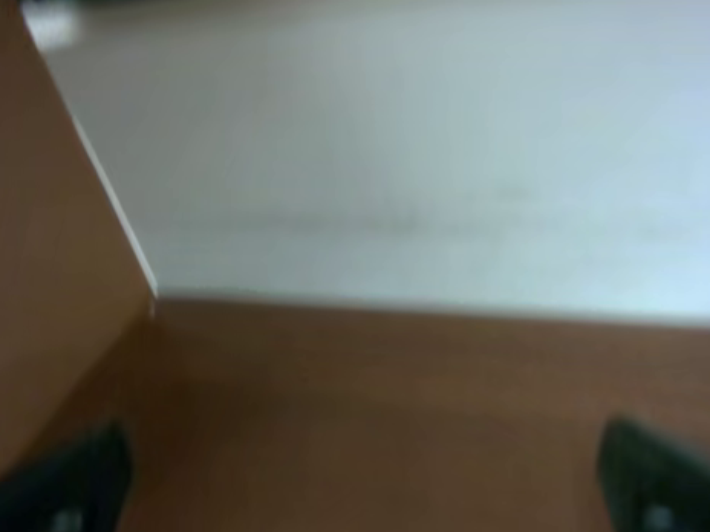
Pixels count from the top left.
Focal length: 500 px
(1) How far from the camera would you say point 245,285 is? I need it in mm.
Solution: Roughly 710 mm.
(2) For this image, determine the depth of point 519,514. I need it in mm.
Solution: 417 mm from the camera.
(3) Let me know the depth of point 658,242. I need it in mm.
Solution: Maybe 507 mm.
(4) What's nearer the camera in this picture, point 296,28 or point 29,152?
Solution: Point 296,28 is nearer.
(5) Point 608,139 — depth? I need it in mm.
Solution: 458 mm, roughly.
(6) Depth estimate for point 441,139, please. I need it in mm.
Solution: Maybe 503 mm.
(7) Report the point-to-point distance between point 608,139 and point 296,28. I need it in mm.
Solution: The distance is about 313 mm.
